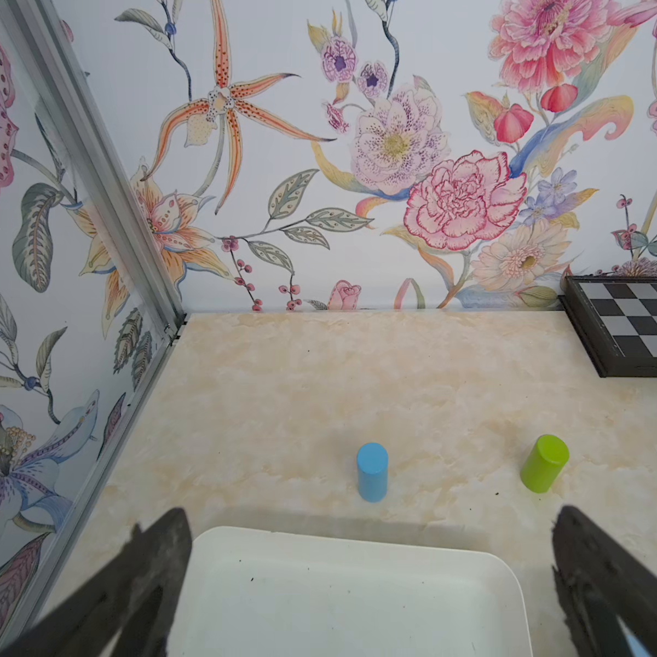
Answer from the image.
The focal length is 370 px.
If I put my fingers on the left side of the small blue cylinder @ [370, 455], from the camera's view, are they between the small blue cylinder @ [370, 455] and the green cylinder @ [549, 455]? no
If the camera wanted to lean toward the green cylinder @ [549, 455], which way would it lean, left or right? right
